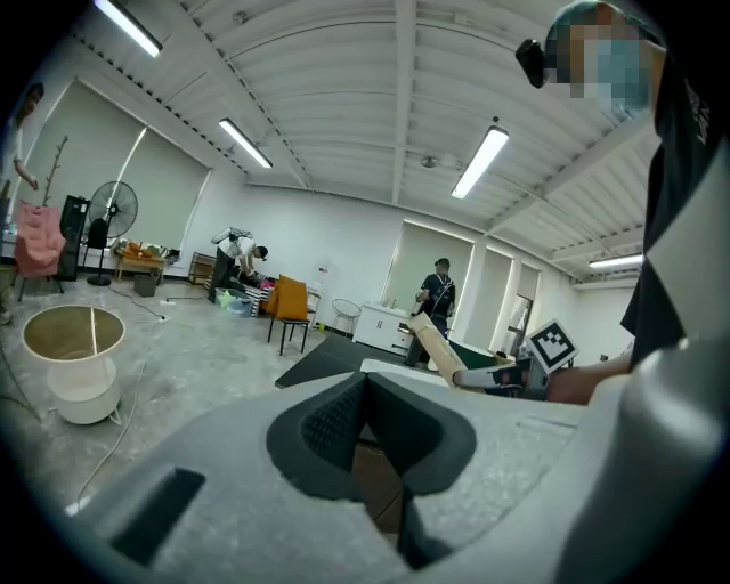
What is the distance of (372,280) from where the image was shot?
3335 mm

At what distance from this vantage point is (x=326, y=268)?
3228 millimetres

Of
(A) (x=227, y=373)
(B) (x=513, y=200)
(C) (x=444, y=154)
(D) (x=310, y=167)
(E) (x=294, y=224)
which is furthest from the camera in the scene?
(E) (x=294, y=224)

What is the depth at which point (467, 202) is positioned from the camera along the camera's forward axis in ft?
8.599

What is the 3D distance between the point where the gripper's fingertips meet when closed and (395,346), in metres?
2.802

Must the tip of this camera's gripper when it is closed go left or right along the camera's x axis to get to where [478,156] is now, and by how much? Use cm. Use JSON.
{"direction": "right", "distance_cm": 114.2}

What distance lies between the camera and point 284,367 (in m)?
1.640

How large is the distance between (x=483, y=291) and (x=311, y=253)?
3698mm

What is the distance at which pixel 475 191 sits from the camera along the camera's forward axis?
2.245 meters

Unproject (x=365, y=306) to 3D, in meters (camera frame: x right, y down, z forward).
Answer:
(0.004, 0.279, 2.789)

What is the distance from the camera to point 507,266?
3216 millimetres

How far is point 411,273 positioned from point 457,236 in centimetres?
130.8

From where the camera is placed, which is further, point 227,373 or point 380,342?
point 380,342

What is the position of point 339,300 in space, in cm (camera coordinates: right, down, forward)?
(-51.1, 22.4, 335.2)

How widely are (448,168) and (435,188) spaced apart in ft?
1.923

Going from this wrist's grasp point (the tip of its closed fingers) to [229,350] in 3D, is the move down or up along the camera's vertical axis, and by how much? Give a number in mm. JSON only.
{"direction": "down", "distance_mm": 608}

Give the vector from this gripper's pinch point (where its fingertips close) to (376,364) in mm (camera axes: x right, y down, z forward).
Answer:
(40, 259, 568)

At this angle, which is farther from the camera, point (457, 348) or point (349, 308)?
point (349, 308)

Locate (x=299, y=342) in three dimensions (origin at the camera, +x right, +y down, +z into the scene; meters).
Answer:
(-0.972, 0.793, 2.390)

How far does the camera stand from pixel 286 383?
373 mm

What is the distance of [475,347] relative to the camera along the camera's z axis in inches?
125.41

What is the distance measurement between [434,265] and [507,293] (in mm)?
1855

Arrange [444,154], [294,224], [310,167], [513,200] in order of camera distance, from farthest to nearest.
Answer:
1. [294,224]
2. [310,167]
3. [513,200]
4. [444,154]

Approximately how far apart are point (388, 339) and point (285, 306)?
65.78 inches

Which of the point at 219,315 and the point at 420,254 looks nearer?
the point at 219,315

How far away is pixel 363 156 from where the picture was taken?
7.621 feet

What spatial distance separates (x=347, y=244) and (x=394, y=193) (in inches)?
52.37
